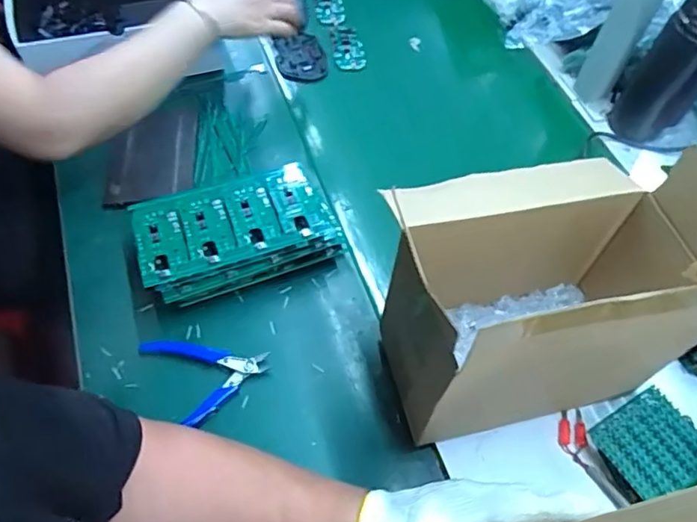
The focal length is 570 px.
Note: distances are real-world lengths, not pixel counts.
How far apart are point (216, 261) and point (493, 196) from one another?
0.272 meters

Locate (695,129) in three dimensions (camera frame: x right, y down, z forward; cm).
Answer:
(46.8, -17.7, 76.1)

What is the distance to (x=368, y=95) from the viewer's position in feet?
2.842

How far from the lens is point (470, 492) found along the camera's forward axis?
0.425 m

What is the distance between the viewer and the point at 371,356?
582mm

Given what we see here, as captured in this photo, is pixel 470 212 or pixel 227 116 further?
pixel 227 116

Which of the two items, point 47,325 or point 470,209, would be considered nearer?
point 470,209

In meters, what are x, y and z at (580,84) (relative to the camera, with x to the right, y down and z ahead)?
(0.337, -0.256, 0.822)

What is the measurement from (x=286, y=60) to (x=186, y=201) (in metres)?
0.313

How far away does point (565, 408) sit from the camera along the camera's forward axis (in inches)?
21.30

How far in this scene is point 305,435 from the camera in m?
0.539

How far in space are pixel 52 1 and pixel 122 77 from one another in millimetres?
331

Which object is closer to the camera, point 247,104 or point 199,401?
point 199,401

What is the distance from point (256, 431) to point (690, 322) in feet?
1.232

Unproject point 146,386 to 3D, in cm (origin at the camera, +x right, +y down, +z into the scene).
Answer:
(-19.3, 12.0, 55.3)

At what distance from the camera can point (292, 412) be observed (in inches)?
21.62

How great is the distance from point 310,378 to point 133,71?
0.354 metres

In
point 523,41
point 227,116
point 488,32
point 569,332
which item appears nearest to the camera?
point 569,332

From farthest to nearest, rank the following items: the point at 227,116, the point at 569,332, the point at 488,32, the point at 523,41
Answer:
the point at 488,32 → the point at 523,41 → the point at 227,116 → the point at 569,332

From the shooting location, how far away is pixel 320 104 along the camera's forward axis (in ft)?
2.819

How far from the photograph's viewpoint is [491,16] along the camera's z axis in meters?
0.898

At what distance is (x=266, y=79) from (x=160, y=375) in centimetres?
43.5

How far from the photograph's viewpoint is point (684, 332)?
1.398 ft
